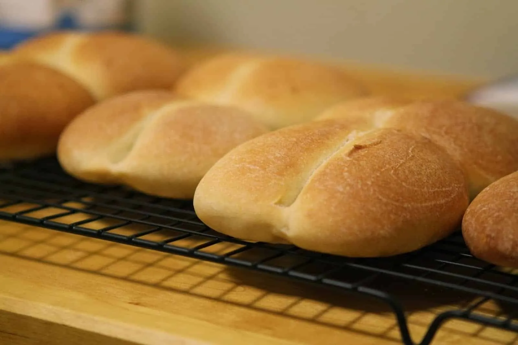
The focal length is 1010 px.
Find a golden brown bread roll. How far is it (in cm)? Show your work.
Position in the image: (334, 190)
Opposite edges: (198, 188), (467, 194)
Size in pixels = √((467 - 198)² + (194 - 188)²) = 269 px
Physical size ≈ 10.5 cm
Depth = focal length × physical size / size in pixels = 1010 × 10.5 / 269 = 39.4 cm
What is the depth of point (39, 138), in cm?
51.6
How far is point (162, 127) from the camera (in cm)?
46.2
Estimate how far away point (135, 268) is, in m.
0.414
